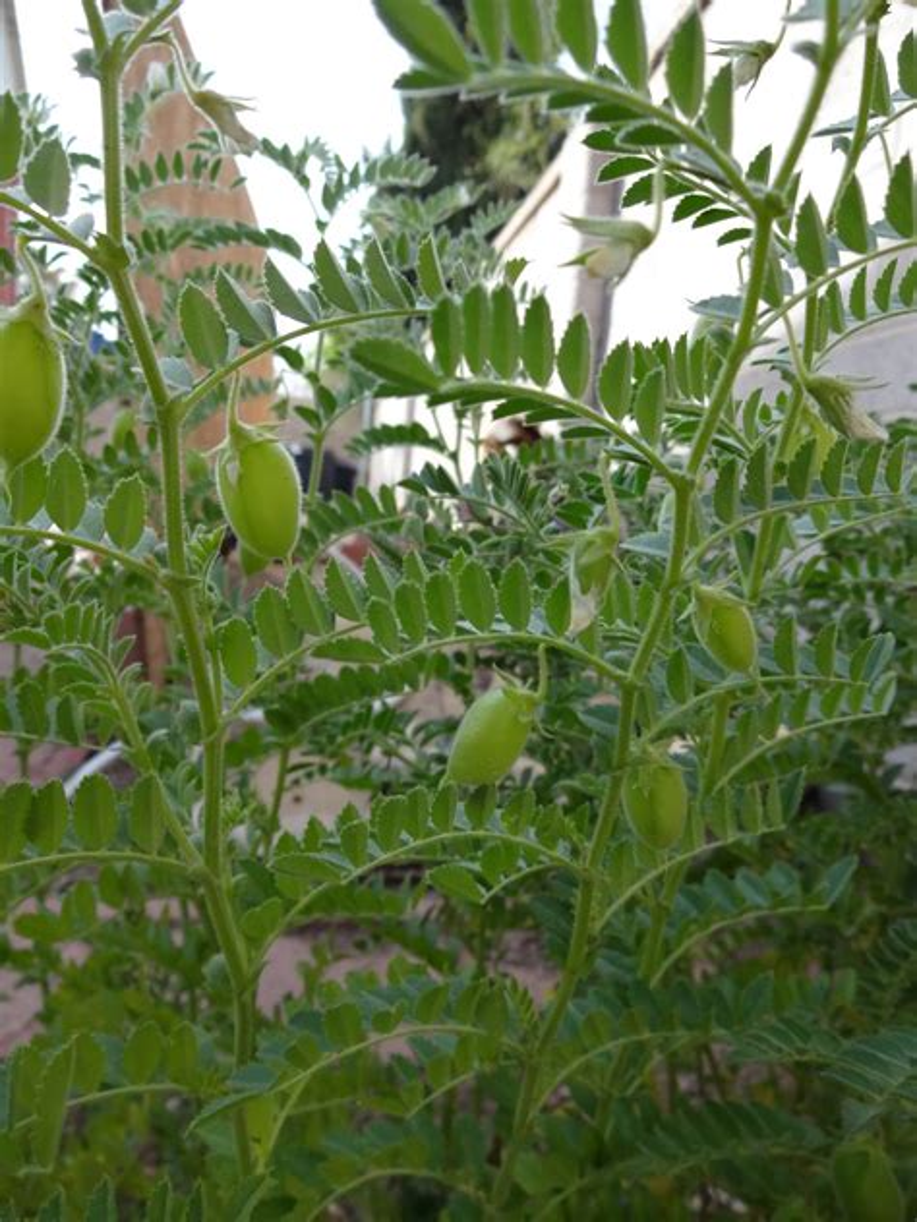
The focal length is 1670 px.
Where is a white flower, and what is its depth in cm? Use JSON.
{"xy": [612, 246], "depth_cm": 28.2}
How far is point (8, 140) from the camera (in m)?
0.285
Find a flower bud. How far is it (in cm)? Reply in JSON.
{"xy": [844, 408], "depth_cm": 29.6}
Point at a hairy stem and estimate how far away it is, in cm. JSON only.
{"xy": [180, 561], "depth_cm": 30.1}
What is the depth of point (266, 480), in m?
0.305
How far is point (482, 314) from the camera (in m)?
0.278
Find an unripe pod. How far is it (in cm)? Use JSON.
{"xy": [260, 492], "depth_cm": 30.5}
